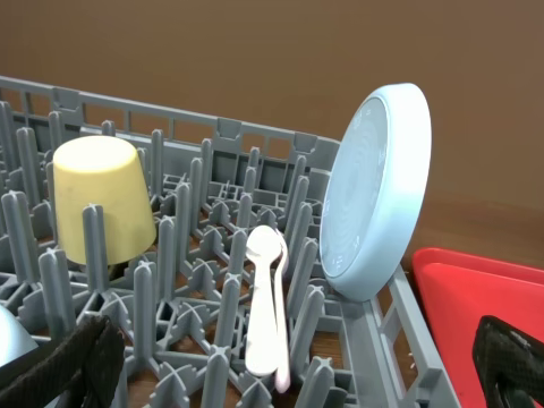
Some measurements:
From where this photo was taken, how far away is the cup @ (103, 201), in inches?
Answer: Approximately 10.7 inches
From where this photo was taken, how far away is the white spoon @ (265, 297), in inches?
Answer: Approximately 11.5 inches
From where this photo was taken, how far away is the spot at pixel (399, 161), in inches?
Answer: Approximately 8.4 inches
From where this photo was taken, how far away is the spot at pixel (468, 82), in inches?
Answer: Approximately 21.0 inches
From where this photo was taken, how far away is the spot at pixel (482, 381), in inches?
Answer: Approximately 3.5 inches
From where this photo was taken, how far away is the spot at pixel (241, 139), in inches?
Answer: Approximately 17.9 inches
